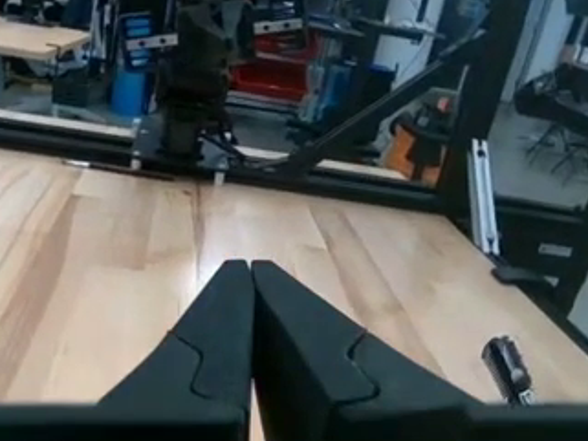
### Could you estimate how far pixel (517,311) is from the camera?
Maybe 23.9 inches.

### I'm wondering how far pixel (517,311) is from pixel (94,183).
About 18.1 inches, straight-line.

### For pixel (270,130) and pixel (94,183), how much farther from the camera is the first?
Pixel (270,130) is farther by 144.5 inches.

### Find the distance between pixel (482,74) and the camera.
Maybe 30.4 inches.

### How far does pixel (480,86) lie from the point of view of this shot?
I'd estimate 30.6 inches.

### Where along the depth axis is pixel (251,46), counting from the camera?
It's about 23.1 inches away.

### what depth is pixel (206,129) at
The camera is 29.9 inches from pixel (206,129).

